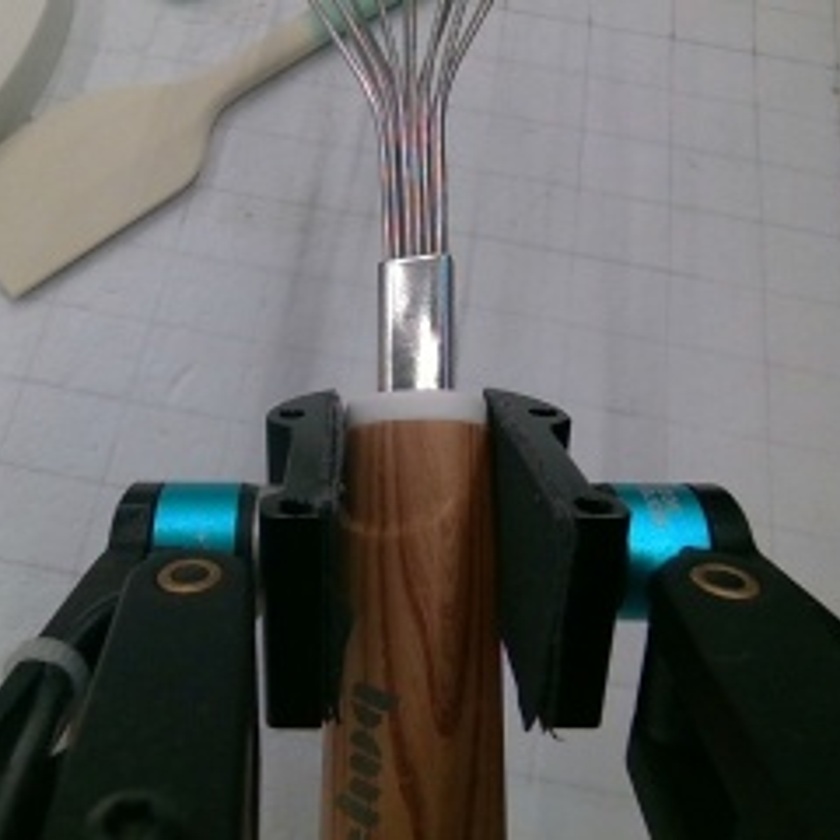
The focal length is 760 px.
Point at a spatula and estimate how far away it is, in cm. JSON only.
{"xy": [103, 159], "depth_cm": 18.6}
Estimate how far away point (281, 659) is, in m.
0.07
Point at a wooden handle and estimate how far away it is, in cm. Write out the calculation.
Position in the image: (414, 775)
Edges: (355, 628), (495, 628)
Size in pixels = 495 − 355 = 140 px
Actual size ≈ 1.5 cm
Distance from the camera = focal length × actual size ÷ size in pixels = 760 × 1.5 ÷ 140 = 8.1 cm
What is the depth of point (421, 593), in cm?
7.7
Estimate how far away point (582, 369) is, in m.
0.17
